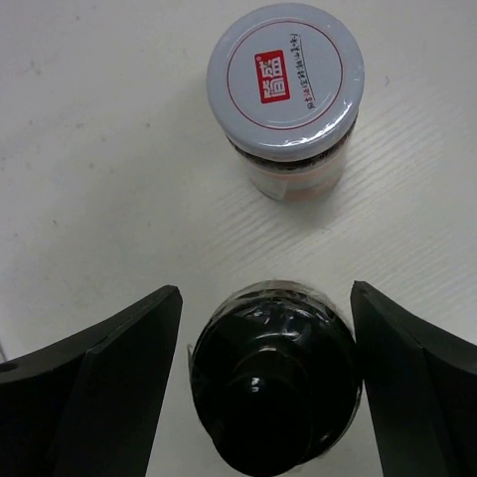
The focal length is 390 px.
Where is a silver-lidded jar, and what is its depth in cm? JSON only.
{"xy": [284, 75], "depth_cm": 14.8}
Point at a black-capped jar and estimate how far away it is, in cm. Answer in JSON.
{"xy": [276, 388], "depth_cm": 8.8}
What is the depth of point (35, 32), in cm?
26.9
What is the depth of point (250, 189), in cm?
24.3
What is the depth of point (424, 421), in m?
0.074
